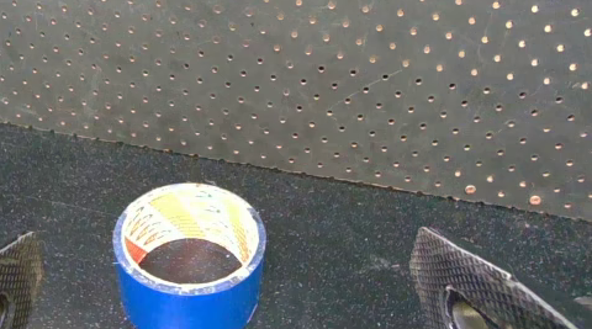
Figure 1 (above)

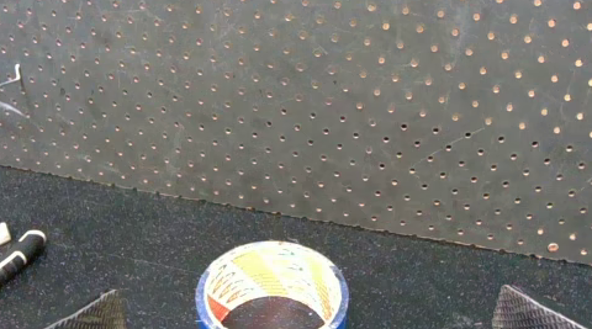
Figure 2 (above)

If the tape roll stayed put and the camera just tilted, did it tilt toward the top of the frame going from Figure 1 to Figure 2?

Yes

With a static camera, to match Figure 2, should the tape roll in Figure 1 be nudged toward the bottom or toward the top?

Toward the bottom

